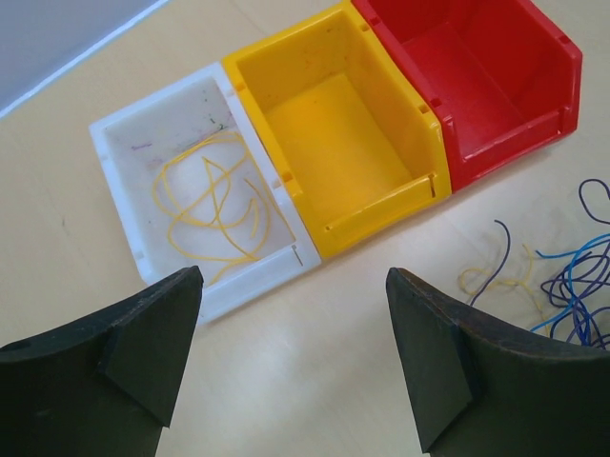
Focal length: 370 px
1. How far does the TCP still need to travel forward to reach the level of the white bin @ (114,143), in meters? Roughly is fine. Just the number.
0.17
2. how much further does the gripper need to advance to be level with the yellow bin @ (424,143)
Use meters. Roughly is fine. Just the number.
0.15
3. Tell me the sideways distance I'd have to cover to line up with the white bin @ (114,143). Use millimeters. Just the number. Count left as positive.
154
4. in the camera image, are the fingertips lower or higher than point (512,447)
higher
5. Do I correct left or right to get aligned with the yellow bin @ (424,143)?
right
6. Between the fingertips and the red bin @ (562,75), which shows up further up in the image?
the red bin @ (562,75)
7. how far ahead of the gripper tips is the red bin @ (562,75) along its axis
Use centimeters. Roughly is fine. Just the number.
20
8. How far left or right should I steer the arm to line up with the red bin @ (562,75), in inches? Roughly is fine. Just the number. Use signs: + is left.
-8
